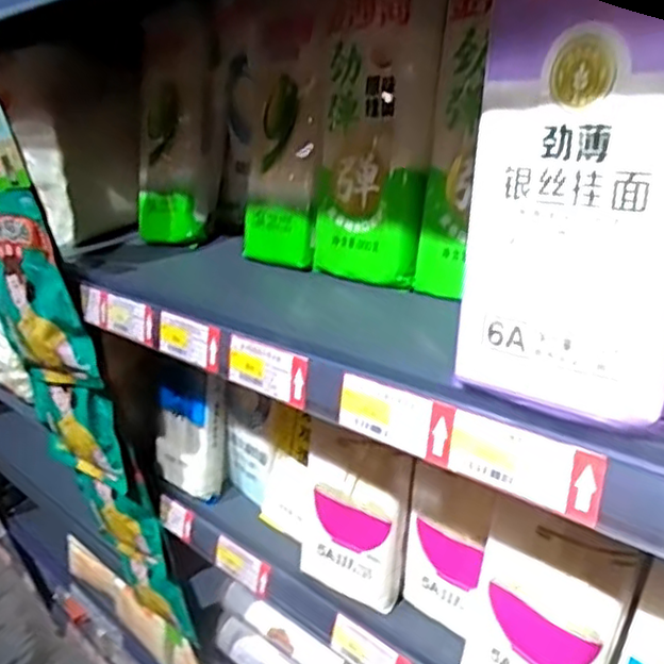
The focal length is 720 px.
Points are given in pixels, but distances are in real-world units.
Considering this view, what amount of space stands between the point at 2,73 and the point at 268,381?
0.534 m

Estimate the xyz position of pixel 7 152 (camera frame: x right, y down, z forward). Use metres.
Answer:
(-0.346, -0.191, 0.762)

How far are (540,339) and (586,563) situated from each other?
0.696ft

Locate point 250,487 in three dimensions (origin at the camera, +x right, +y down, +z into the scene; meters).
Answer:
(-0.100, 0.191, 0.872)

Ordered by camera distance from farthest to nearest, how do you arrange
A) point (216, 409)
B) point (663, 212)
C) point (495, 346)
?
point (216, 409), point (495, 346), point (663, 212)

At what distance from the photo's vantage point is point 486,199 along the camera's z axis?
40.1 cm

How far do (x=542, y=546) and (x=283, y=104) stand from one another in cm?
45.5

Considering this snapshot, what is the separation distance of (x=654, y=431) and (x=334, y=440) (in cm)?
35.7

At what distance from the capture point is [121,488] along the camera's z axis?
0.915 metres

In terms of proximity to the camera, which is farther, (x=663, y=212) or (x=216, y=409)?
(x=216, y=409)

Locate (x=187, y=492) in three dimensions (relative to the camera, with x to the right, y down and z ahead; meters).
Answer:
(-0.184, 0.205, 0.908)

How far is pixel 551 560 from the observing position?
1.732ft

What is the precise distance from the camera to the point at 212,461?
879 millimetres

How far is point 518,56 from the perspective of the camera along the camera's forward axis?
0.374 metres

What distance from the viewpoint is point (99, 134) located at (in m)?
0.890

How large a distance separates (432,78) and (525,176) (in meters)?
0.217

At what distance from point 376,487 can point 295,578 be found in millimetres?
162

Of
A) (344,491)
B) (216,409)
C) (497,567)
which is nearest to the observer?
(497,567)

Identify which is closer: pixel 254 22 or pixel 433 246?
pixel 433 246

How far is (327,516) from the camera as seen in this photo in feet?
2.290

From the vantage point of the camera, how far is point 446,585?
0.640 m

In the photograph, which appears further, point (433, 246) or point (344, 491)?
point (344, 491)

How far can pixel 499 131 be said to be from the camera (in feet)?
1.279
